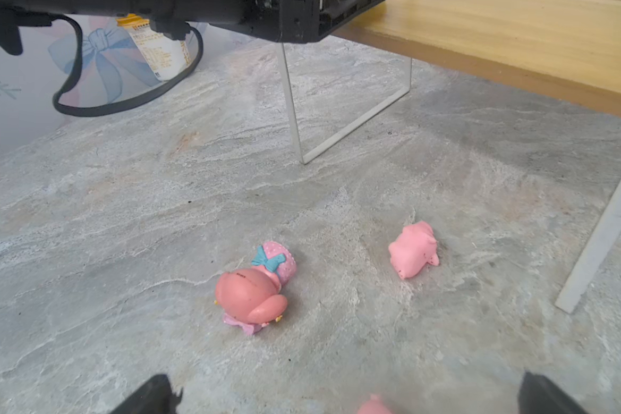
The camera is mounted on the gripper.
If someone accidentally deleted half the image and the toy survived, which half went, left or right?
Left.
A crop window starts centred on the image; to move it farther from the toy, should it slide left or right?
Left.
